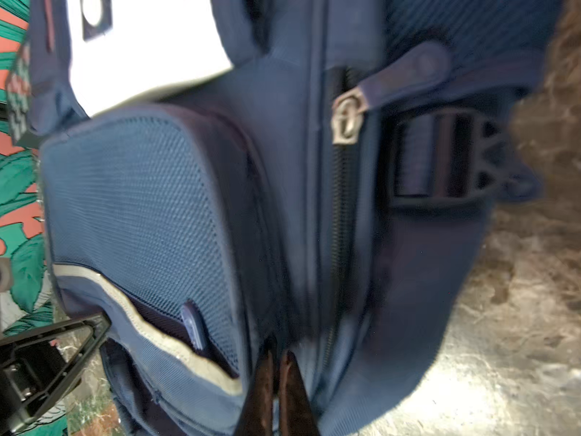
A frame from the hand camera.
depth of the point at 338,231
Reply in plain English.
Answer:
The camera sees the point at 338,231 at a depth of 8.7 centimeters.
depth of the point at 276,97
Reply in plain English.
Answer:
The camera sees the point at 276,97 at a depth of 7.7 centimeters.
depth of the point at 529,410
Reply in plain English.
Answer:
The camera sees the point at 529,410 at a depth of 11.3 centimeters.
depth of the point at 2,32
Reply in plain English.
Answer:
The camera sees the point at 2,32 at a depth of 37.2 centimeters.
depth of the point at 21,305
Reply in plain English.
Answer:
The camera sees the point at 21,305 at a depth of 50.4 centimeters.
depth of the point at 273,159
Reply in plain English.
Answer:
The camera sees the point at 273,159 at a depth of 8.2 centimeters.
